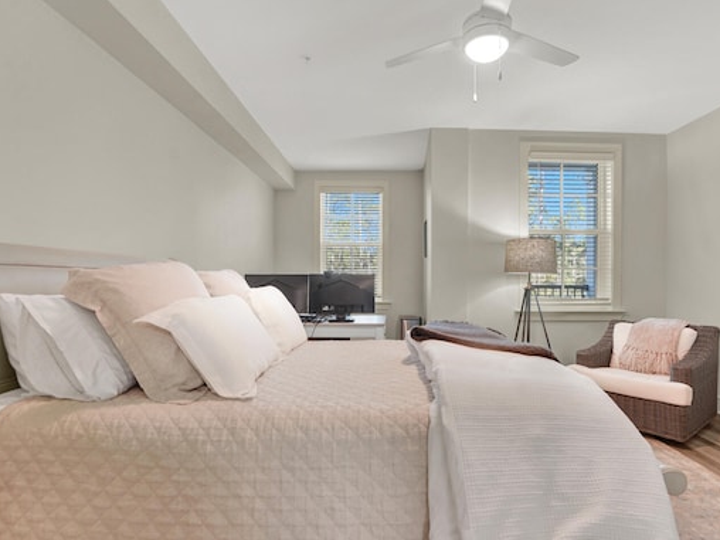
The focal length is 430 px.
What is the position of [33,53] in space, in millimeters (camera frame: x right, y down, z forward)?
(-1234, -824, 1750)

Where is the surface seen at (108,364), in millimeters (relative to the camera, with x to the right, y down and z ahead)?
(-822, 314, 1478)

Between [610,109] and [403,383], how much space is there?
3.18 meters

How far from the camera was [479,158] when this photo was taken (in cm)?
398

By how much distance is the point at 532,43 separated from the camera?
1990mm

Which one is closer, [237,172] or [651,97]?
[651,97]

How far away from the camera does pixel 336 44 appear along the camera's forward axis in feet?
8.45

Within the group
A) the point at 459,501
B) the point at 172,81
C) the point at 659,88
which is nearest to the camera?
the point at 459,501

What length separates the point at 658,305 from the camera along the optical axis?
3.91 metres

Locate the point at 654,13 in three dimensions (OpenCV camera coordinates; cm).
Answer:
(155, -135, 214)

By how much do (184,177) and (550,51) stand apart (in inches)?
93.2

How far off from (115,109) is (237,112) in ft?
3.94

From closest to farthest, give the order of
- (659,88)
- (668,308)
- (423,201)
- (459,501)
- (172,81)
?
1. (459,501)
2. (172,81)
3. (659,88)
4. (668,308)
5. (423,201)

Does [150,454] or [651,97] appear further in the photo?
[651,97]

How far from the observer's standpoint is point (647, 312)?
12.9 ft

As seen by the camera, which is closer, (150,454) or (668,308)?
(150,454)

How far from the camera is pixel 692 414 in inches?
102

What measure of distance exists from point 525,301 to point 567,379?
267 cm

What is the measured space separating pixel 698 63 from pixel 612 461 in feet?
9.41

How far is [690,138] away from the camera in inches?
142

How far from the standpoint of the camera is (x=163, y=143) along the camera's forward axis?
2.73 m

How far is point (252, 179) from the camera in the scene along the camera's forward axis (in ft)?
15.3

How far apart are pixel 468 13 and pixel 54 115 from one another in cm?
199
